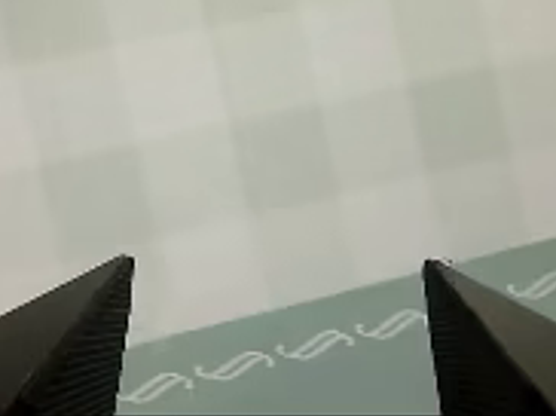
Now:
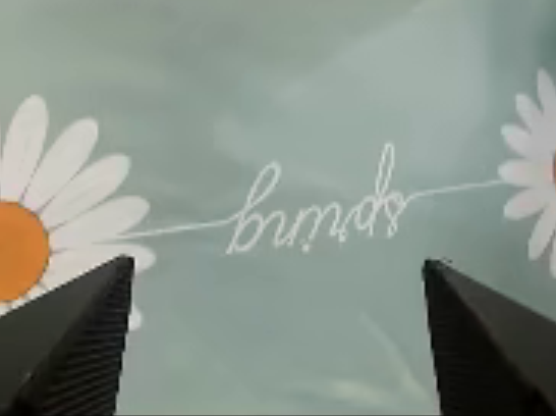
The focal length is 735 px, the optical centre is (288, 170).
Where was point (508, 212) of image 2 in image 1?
out of view
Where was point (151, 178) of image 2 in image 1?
out of view
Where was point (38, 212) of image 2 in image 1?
out of view
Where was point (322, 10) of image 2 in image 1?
hidden
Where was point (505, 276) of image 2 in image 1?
out of view
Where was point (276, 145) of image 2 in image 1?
out of view
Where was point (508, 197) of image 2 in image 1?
out of view
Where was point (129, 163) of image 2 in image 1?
out of view
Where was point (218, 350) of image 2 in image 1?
out of view
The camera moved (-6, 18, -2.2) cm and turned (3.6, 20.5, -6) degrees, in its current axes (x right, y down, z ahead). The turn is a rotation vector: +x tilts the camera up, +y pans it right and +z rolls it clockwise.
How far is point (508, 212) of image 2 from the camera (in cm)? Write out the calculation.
In image 1: out of view, so can't triangulate
Depth ≈ 39.7 cm
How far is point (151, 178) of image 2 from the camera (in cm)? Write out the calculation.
In image 1: out of view, so can't triangulate
Depth ≈ 30.2 cm
